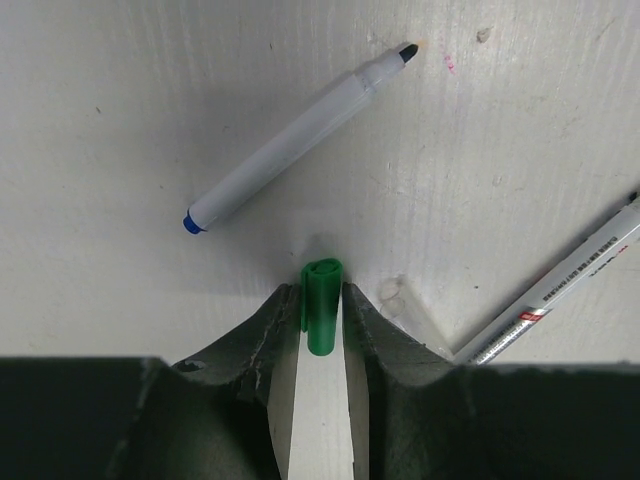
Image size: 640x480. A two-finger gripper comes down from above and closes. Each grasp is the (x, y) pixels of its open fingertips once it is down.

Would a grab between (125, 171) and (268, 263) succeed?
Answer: Yes

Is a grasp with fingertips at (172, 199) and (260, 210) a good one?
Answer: No

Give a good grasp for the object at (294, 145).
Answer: [[178, 177], [251, 231]]

